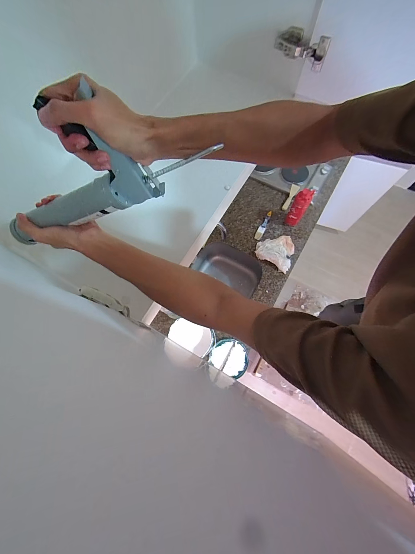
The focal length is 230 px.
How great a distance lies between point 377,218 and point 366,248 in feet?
0.93

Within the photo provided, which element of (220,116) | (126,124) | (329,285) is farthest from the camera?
(329,285)

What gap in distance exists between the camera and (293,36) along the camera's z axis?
52.6cm

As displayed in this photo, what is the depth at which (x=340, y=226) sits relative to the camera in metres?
2.21

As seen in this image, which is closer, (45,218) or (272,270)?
(45,218)

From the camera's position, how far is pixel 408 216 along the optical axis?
6.734 ft

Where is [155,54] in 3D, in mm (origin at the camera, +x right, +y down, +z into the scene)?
(-119, -504, 524)

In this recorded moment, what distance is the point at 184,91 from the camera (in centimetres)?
66.6

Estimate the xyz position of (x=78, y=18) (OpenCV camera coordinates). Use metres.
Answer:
(-0.236, -0.471, 0.421)

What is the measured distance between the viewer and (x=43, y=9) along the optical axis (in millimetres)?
411

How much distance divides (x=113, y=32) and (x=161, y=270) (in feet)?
1.60

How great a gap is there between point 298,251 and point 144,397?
1012mm

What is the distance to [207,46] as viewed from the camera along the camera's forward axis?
54.1 cm

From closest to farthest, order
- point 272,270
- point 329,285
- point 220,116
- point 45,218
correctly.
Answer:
point 220,116
point 45,218
point 272,270
point 329,285

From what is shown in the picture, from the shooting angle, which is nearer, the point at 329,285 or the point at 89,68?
the point at 89,68

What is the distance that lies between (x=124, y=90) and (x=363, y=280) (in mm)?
2294

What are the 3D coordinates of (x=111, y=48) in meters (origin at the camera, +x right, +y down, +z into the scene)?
(-0.203, -0.483, 0.489)

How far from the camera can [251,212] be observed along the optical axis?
4.288ft

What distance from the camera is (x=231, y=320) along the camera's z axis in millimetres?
321

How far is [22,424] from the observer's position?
420 millimetres

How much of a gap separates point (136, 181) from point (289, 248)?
3.348 ft

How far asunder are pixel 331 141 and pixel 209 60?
480 mm

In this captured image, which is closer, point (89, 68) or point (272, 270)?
point (89, 68)
